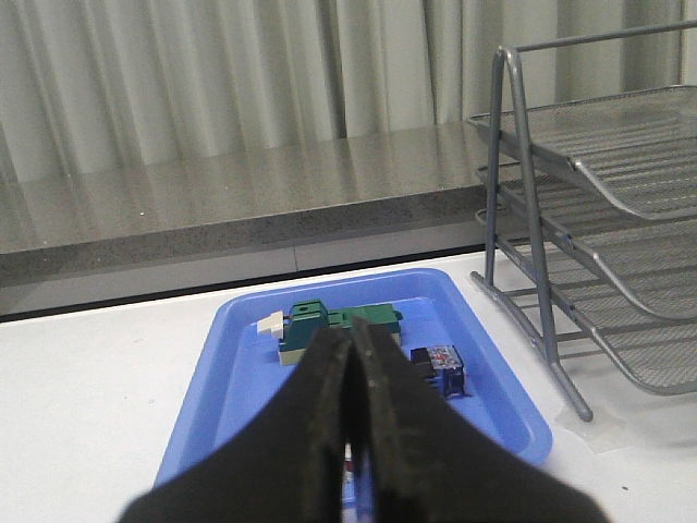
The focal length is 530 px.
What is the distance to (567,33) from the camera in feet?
4.271

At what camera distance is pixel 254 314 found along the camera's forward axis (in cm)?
61.8

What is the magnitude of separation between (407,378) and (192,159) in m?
1.258

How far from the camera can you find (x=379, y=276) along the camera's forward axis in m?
0.626

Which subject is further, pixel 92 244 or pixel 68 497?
pixel 92 244

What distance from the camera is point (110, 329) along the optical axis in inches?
26.12

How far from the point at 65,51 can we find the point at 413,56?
78.0cm

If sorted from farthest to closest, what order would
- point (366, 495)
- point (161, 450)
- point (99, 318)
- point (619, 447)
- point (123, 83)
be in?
point (123, 83), point (99, 318), point (161, 450), point (619, 447), point (366, 495)

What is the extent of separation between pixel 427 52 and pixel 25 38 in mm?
909

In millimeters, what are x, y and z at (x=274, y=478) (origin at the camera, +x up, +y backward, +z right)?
(-30, -66, -9)

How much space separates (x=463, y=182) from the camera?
738 mm

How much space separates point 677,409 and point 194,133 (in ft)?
3.733

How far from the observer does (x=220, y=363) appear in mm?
513

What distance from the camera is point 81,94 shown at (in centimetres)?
123.6

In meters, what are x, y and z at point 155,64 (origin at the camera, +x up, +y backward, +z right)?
(0.400, -1.247, -0.451)

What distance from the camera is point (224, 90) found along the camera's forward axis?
1.266m

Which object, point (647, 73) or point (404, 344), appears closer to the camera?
point (404, 344)
